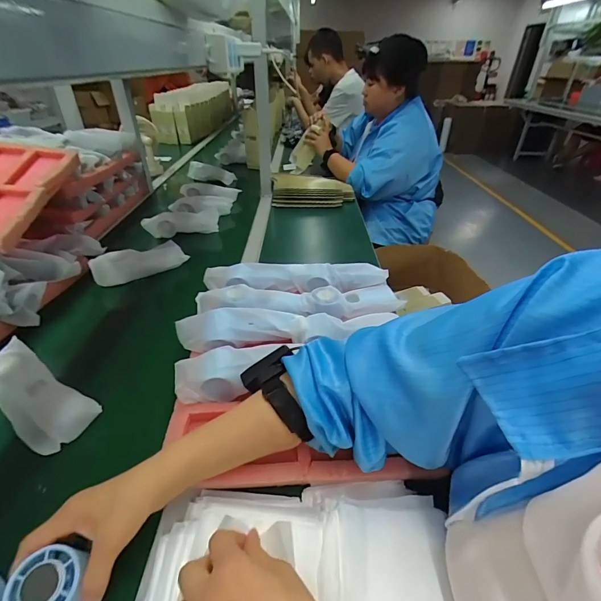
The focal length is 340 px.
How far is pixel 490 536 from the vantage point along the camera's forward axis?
0.237 meters

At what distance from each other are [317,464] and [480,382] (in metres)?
0.227

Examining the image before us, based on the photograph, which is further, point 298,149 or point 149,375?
point 298,149

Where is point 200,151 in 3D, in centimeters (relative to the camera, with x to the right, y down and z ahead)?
(-51.8, -77.2, 175.9)

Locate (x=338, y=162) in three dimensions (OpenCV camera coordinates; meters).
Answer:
(0.153, -0.560, 1.374)

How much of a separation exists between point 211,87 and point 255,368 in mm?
2122

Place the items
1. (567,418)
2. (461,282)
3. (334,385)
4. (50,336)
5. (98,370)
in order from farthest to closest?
(461,282), (98,370), (50,336), (334,385), (567,418)

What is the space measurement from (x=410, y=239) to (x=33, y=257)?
4.143 ft

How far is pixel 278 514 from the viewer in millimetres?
341

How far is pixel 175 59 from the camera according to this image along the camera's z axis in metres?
0.601

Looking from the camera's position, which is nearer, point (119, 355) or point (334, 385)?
point (334, 385)

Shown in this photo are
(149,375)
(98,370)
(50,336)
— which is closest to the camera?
(50,336)

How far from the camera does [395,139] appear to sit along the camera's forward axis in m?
1.268

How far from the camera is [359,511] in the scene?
33.6cm

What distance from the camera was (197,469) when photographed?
1.091 ft

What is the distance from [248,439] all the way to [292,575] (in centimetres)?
12.3

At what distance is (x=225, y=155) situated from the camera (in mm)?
1538

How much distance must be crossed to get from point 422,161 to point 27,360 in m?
1.384

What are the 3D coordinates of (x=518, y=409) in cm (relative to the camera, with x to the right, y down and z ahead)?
(13.4, 6.7, 20.9)

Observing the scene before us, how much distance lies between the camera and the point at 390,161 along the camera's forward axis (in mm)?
1262

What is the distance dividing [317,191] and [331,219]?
0.118m

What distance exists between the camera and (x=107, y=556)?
29.3 centimetres

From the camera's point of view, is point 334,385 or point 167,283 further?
point 167,283
